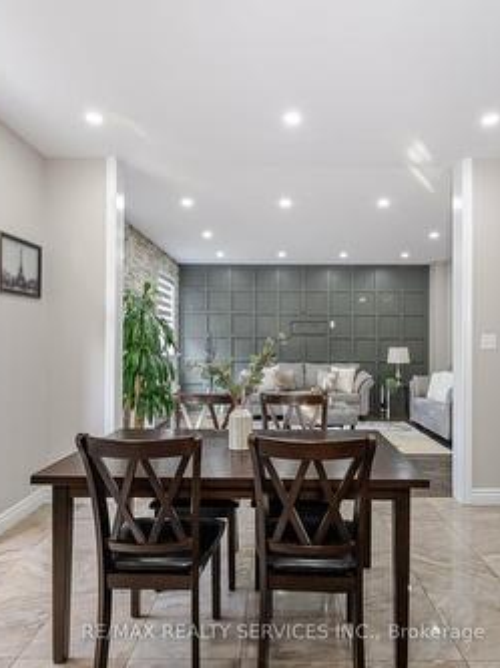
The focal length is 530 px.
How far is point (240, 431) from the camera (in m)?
2.584
